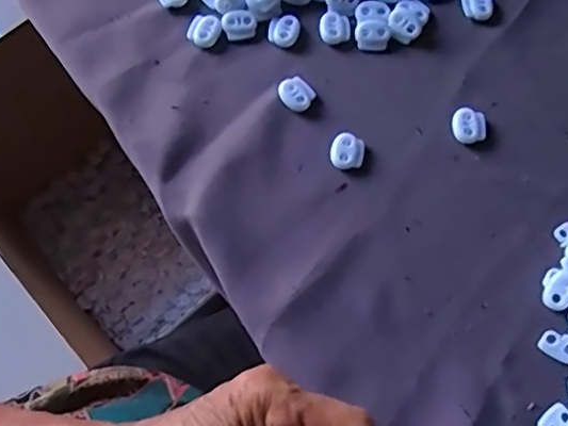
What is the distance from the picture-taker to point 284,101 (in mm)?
375

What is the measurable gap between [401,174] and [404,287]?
0.067m

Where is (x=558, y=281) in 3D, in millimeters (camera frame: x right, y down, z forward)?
(149, 37, 343)

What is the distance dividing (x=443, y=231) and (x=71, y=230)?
0.645m

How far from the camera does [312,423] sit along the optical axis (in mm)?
240

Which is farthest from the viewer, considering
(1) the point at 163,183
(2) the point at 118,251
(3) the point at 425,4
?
(2) the point at 118,251

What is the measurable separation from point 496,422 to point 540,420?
0.90 inches

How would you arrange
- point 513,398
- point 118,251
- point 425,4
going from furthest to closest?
point 118,251
point 425,4
point 513,398

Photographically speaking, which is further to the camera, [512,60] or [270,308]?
[512,60]

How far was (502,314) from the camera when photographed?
0.340 metres

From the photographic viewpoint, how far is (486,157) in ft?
1.216

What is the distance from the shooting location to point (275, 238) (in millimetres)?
349

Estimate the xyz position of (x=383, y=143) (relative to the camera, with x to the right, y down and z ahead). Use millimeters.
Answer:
(59, -42, 372)

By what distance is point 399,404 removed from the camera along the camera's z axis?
0.324 metres

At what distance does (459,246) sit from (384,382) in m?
0.087

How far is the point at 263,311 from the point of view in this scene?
33.8cm

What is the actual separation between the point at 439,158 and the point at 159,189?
6.53 inches

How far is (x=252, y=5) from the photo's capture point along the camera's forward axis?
38.9 cm

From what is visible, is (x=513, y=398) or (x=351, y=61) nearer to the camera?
(x=513, y=398)

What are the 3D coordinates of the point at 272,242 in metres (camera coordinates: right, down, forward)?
(-0.007, 0.016, 0.348)

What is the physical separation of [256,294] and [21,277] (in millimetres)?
557

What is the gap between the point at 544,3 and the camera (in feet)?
1.332
